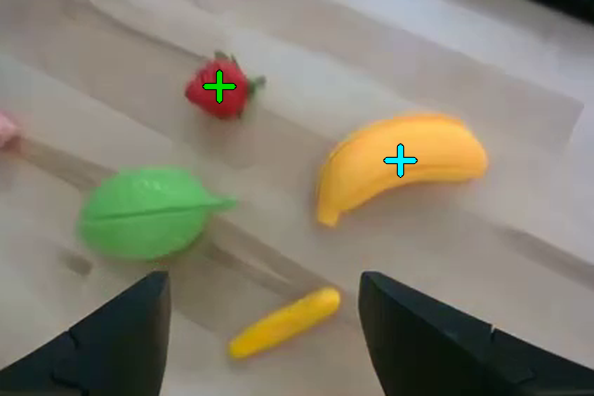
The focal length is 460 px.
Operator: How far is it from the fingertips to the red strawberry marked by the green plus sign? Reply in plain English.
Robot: The red strawberry marked by the green plus sign is 0.173 meters away.
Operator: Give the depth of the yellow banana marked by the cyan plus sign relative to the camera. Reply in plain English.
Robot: Approximately 0.238 meters.
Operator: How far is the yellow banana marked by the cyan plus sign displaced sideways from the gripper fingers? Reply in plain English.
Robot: Looks like 0.076 meters to the right.
